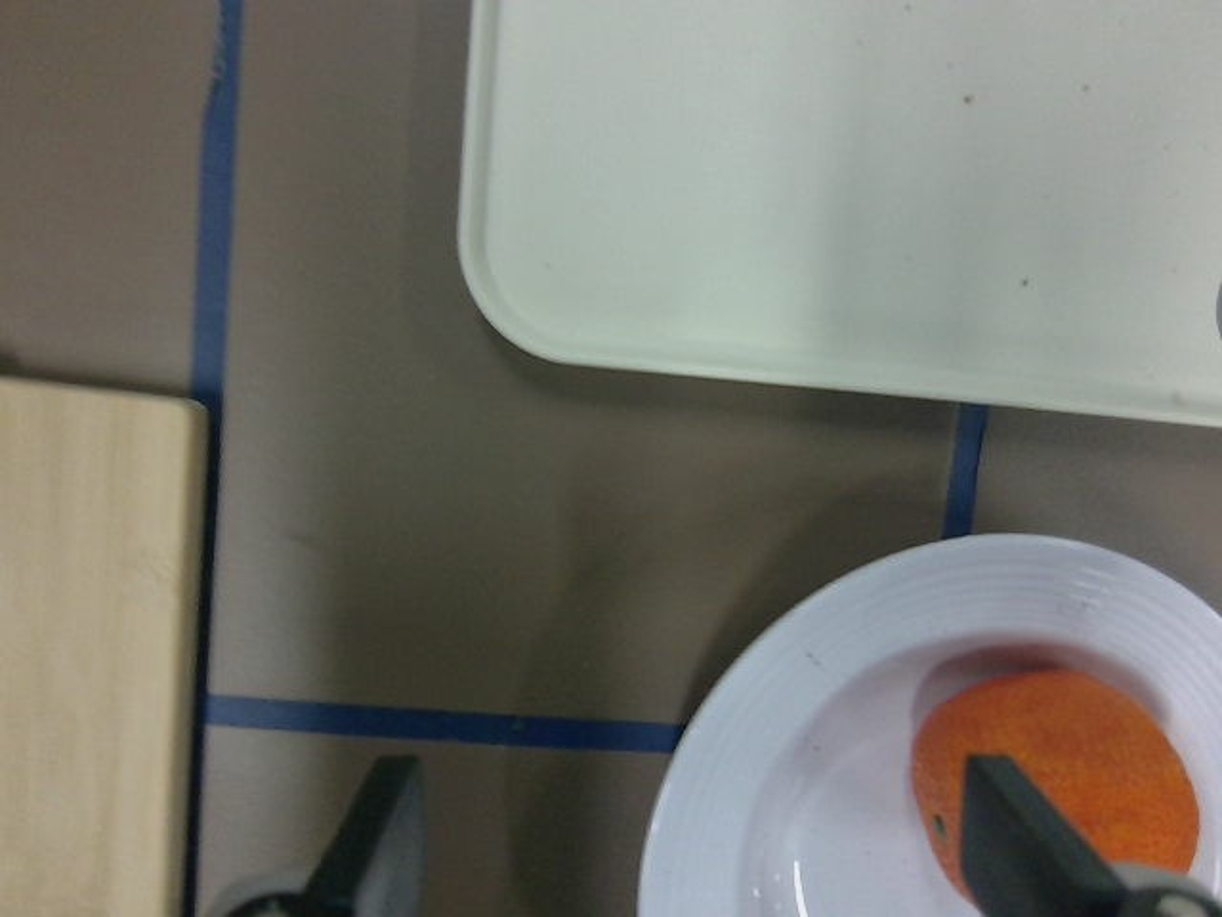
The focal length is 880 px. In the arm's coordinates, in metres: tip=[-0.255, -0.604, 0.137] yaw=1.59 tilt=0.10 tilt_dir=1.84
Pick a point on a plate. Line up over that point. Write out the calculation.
Plate: pixel (787, 816)
Where the gripper would land: (615, 602)
Gap right in the picture ≈ 0.055 m
Gap up in the picture ≈ -0.071 m
Picture right, in the arm's axes = (cos(yaw), sin(yaw)) = (cos(1.59), sin(1.59)) = (-0.019, 1.000)
Picture up, in the arm's axes = (-sin(yaw), cos(yaw)) = (-1.000, -0.019)
Move = gap right × picture right + gap up × picture up = 0.055 × (-0.019, 1.000) + (-0.071) × (-1.000, -0.019) = (0.070, 0.056) m
Target = tip + move = (-0.255, -0.604) + (0.070, 0.056) = (-0.185, -0.548) m
Distance to move = √(0.070² + 0.056²) = 0.090 m
Already lined up (within 0.02 m)? 0.090 ≥ 0.02, so no
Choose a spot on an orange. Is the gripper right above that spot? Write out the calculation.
Orange: pixel (1083, 740)
Where the gripper would land: (615, 602)
Gap right in the picture ≈ 0.130 m
Gap up in the picture ≈ -0.032 m
Picture right, in the arm's axes = (cos(yaw), sin(yaw)) = (cos(1.59), sin(1.59)) = (-0.019, 1.000)
Picture up, in the arm's axes = (-sin(yaw), cos(yaw)) = (-1.000, -0.019)
Move = gap right × picture right + gap up × picture up = 0.130 × (-0.019, 1.000) + (-0.032) × (-1.000, -0.019) = (0.030, 0.131) m
Target = tip + move = (-0.255, -0.604) + (0.030, 0.131) = (-0.225, -0.473) m
Distance to move = √(0.030² + 0.131²) = 0.134 m
Lined up (within 0.02 m)? 0.134 ≥ 0.02, so no
